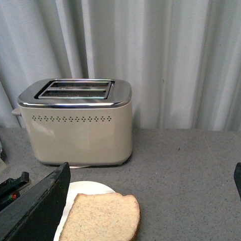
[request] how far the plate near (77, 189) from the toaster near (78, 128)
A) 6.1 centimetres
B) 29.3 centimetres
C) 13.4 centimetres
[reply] C)
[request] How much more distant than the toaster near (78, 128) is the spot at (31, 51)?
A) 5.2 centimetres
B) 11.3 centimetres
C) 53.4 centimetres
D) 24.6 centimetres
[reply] B)
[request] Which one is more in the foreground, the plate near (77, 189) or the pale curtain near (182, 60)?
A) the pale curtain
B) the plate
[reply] B)
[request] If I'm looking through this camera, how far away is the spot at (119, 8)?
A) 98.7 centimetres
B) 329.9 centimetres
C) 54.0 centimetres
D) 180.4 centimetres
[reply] C)
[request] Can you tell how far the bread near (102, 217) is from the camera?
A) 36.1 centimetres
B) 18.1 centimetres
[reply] A)
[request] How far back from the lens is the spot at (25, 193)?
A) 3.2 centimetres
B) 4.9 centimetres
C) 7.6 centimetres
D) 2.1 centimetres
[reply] C)
